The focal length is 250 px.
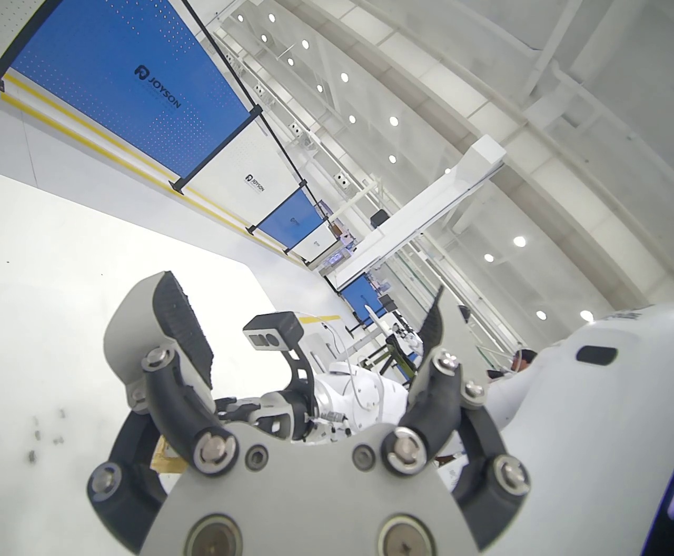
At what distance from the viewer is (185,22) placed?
60.25 inches

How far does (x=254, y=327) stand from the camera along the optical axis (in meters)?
0.276

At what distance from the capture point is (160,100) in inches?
70.58

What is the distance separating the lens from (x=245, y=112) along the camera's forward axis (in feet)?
7.529

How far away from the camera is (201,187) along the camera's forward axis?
2.721 m

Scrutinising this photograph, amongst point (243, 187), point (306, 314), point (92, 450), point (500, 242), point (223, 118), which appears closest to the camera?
point (92, 450)

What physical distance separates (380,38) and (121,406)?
25.835 ft

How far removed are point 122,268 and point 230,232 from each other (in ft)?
9.171

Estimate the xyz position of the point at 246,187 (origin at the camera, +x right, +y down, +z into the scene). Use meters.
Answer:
(-0.904, -1.168, 3.117)

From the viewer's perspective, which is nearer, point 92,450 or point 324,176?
point 92,450

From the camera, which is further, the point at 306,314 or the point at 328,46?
the point at 328,46

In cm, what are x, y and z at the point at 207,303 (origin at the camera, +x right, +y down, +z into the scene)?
(-25.5, 5.2, 57.0)

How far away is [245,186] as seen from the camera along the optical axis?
3.106 metres

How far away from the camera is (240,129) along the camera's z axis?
242.2 cm

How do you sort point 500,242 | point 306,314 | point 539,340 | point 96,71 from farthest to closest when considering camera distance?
point 539,340 > point 500,242 > point 306,314 > point 96,71

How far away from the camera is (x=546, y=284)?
569.5 centimetres

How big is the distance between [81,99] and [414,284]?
712.8 cm

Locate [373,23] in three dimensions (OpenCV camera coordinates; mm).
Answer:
(1263, -6013, 5492)

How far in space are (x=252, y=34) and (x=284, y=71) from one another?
175.6cm

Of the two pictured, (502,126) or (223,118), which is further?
(502,126)

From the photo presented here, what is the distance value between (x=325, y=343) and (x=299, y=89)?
7.546m

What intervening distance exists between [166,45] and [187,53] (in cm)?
15.3

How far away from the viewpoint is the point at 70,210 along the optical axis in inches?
15.61
